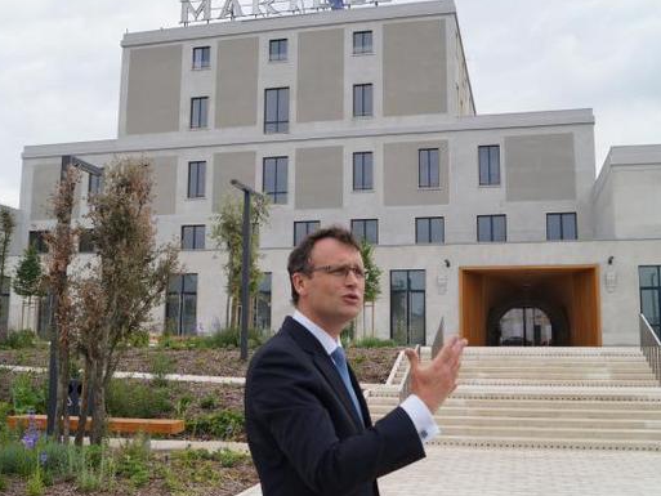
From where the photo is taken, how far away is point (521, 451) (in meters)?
11.7

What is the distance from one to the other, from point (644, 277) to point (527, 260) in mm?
4206

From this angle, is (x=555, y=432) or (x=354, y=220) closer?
(x=555, y=432)

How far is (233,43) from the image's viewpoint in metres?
41.7

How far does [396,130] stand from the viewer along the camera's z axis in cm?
3702

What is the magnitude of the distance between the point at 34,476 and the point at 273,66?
35.6m

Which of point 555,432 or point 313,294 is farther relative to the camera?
point 555,432

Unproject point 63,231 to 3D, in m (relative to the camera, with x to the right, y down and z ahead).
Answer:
(-3.30, -0.21, 9.50)

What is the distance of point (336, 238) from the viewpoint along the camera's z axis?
2428 millimetres

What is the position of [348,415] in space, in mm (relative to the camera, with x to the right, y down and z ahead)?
(52, 485, 2235)

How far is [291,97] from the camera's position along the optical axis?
40.3m

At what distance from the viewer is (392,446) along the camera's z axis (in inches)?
78.6

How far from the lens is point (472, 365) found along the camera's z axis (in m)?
18.6

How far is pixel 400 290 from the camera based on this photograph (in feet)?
101

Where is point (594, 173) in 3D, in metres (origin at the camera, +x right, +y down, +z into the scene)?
(12.02, -3.40, 35.20)

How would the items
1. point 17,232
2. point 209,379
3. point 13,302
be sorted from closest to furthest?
point 209,379
point 13,302
point 17,232

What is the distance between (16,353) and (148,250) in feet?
38.2

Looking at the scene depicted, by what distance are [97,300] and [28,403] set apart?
5.05 m

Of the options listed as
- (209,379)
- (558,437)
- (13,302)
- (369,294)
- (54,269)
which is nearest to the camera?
(54,269)

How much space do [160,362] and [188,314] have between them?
17.3m

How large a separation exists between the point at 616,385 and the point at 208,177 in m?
26.4

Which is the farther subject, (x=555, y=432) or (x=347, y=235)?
(x=555, y=432)

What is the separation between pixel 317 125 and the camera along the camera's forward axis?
131 ft
